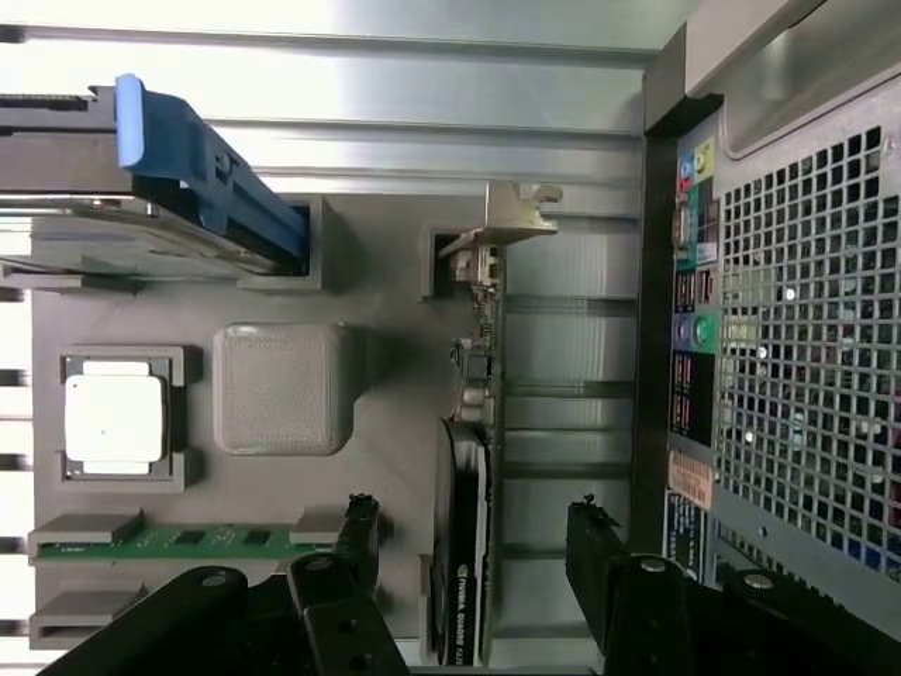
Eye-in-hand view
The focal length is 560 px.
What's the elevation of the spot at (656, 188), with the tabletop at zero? 0.8 inches.
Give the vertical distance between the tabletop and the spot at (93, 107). 6.0 inches.
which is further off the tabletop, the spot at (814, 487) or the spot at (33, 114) The spot at (33, 114).
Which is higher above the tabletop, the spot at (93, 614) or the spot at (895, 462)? The spot at (895, 462).
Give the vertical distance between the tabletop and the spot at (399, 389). 0.0 inches.
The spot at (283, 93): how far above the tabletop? 0.0 inches.
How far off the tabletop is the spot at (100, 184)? 6.1 inches.
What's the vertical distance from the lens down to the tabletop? 10.3 inches.
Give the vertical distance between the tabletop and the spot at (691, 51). 2.4 inches.
